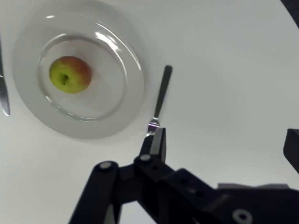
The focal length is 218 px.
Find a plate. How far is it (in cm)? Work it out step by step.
Pixel: (135, 90)
Opposite edges: (12, 73), (141, 62)
Span in the image = √((141 − 12)² + (73 − 62)²) = 129 px
Physical span ≈ 25.0 cm
Distance = focal length × physical span ÷ span in the image = 218 × 25.0 ÷ 129 = 42.2 cm
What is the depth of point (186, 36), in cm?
42.7
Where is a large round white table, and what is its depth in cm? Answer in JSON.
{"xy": [229, 74], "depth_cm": 45.5}
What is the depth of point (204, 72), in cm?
45.3
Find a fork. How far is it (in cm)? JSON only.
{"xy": [162, 93], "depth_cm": 46.5}
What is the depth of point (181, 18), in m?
0.414
